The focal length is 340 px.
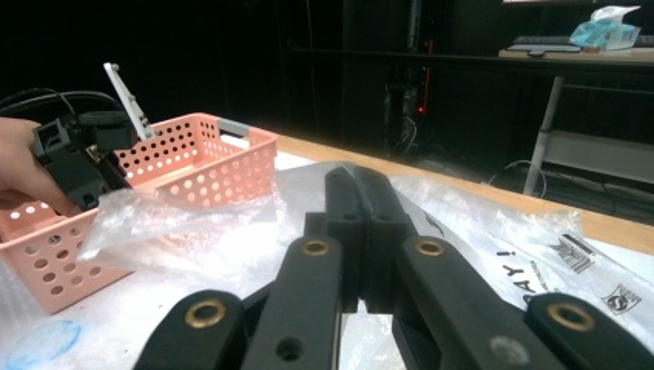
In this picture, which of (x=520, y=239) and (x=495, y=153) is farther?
(x=495, y=153)

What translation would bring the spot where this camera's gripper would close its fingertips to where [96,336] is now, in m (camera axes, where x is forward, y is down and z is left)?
(0.156, 0.116, 0.195)

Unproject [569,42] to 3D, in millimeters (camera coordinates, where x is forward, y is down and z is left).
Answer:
(1084, -464, -793)

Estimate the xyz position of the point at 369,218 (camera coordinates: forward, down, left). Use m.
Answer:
(0.082, 0.008, -0.010)

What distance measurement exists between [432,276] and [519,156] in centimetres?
182.1

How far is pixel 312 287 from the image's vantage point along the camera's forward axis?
0.06 m

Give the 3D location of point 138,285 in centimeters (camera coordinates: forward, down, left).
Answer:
(31.8, 9.7, 18.0)

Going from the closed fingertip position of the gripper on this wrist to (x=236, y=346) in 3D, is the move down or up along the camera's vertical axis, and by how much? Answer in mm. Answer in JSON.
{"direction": "down", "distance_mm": 20}

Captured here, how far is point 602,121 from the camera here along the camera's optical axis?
1.32 meters

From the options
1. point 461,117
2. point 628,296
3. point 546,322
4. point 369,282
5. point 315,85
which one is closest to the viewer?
point 546,322

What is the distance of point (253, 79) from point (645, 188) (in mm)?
1696

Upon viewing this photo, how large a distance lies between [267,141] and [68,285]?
25.1 cm

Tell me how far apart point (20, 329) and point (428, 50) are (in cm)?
212.0

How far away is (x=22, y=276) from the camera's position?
0.26 meters

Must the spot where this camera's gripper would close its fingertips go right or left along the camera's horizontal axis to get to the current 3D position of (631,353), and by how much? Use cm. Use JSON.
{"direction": "right", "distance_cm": 3.5}

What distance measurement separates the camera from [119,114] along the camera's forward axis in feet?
1.01

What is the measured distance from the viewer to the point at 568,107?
1.37 m

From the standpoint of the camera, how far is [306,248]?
7.3cm

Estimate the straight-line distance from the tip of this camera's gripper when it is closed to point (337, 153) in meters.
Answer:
0.49

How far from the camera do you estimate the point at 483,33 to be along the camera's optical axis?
5.847 feet

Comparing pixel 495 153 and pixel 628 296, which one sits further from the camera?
pixel 495 153

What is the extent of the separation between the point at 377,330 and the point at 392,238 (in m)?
0.20

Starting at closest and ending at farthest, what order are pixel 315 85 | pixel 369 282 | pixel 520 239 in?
1. pixel 369 282
2. pixel 520 239
3. pixel 315 85

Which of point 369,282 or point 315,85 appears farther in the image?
point 315,85

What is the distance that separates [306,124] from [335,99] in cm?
19.4

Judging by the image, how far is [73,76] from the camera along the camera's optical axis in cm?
96.5

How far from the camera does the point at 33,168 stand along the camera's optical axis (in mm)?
289
